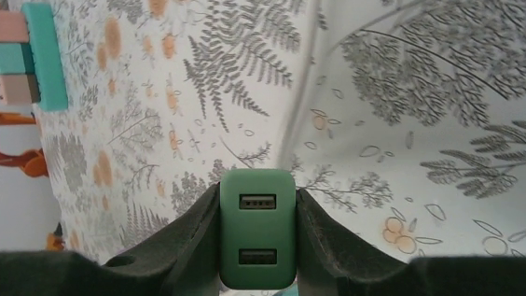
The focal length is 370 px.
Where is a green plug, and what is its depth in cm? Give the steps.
Pixel: (256, 196)
Opposite edges: (257, 169), (257, 288)
Span in the image = 288 − 169 = 119 px
Actual span ≈ 3.9 cm
Depth = focal length × actual span / span in the image = 370 × 3.9 / 119 = 12.1 cm
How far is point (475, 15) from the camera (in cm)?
13.0
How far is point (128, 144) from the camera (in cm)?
39.3
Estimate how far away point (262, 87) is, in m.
0.22
